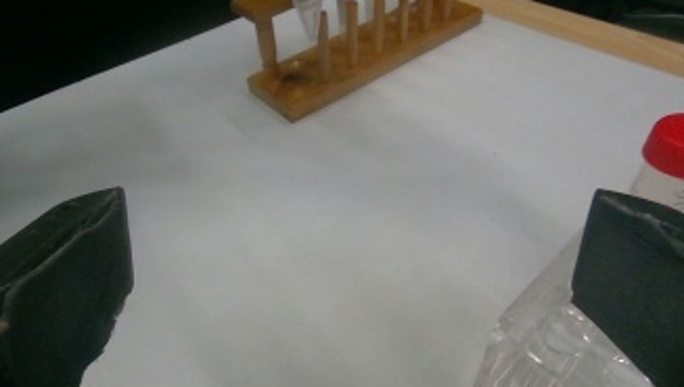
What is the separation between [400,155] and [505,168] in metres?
0.07

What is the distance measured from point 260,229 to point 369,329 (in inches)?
3.78

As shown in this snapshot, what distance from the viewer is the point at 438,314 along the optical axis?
0.24 metres

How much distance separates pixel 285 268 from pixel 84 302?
201mm

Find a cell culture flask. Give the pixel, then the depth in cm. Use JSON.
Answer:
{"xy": [553, 369], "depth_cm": 15.4}

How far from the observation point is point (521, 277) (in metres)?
0.26

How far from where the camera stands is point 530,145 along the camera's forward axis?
1.097 ft

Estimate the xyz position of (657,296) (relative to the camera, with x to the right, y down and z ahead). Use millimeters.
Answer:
(49, 16, 75)

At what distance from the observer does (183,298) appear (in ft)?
0.84

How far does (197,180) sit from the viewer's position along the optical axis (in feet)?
1.06

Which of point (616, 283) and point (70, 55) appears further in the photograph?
point (70, 55)

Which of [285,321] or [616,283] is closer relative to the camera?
[616,283]

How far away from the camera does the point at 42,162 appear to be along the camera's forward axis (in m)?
0.35

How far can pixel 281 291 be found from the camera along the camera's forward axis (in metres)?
0.26

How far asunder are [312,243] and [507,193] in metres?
0.13

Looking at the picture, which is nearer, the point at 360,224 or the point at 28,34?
the point at 360,224

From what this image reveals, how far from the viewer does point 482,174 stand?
12.42 inches

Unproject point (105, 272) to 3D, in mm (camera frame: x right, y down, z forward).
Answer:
(-40, 14, 74)
